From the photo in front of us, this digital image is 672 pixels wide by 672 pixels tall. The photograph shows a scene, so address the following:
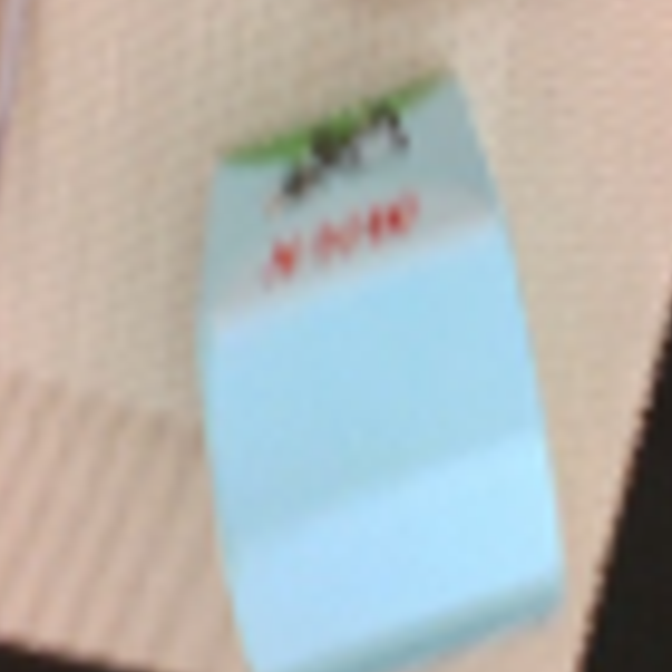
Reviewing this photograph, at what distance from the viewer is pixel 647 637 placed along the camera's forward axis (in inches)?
10.52

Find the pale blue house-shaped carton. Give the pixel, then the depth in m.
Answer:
[374, 433], 0.197 m

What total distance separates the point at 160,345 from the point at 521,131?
8.3 cm

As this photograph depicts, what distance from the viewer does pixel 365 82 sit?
0.239 metres

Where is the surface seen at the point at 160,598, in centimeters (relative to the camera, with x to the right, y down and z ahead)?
(-4.0, 4.5, 26.8)

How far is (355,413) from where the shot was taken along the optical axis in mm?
198

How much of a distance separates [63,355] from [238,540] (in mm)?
74

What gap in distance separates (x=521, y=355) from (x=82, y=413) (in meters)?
0.109

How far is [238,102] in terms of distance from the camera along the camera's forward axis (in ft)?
0.791

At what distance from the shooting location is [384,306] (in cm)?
19.9

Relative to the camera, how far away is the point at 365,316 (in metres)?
0.200

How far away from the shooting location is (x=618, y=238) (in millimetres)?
246

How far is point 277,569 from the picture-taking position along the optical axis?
19.9cm

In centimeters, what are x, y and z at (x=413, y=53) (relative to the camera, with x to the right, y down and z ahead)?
(1.6, -4.2, 23.7)

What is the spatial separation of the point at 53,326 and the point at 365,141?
77 mm
